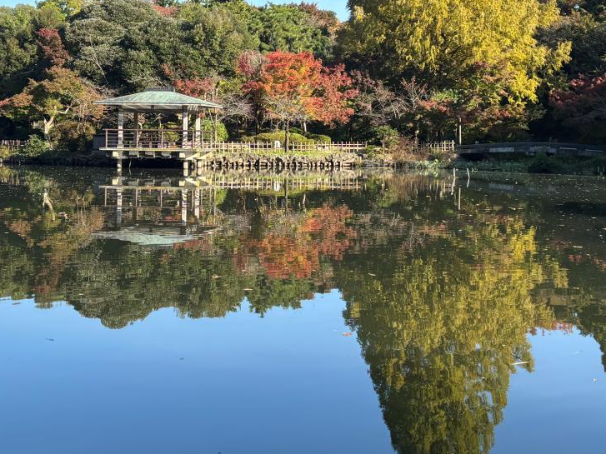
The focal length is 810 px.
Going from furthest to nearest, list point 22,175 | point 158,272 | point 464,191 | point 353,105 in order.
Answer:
point 353,105
point 22,175
point 464,191
point 158,272

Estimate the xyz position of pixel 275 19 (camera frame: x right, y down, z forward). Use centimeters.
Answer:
(-138, -1039, 3962)

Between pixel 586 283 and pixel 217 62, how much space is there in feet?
82.4

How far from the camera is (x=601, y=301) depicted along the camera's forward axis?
28.5ft

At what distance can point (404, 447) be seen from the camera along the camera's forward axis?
15.9 ft

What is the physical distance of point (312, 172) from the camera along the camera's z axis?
28.3 metres

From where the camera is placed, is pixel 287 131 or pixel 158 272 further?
pixel 287 131

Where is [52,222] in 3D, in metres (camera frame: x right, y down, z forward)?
(-4.63, -0.10, 14.74)

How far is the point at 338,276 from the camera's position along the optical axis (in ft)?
32.3

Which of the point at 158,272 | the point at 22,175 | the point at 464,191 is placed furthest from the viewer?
the point at 22,175

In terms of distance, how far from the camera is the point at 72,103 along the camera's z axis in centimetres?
3178

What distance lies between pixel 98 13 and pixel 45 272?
25.7 metres

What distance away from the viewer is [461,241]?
12.6 metres

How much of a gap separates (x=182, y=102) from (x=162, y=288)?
1794cm

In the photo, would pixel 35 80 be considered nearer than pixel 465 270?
No

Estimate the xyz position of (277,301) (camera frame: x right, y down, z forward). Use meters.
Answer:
(-0.28, 0.76, 8.59)

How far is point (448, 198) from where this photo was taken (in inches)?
774

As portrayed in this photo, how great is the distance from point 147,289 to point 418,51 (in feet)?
75.4

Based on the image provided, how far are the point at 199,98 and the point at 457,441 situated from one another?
85.1 ft

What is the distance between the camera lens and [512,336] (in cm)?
734

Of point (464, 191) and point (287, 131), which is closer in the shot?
point (464, 191)

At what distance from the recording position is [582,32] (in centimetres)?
3354

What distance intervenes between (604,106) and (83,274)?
2346 centimetres
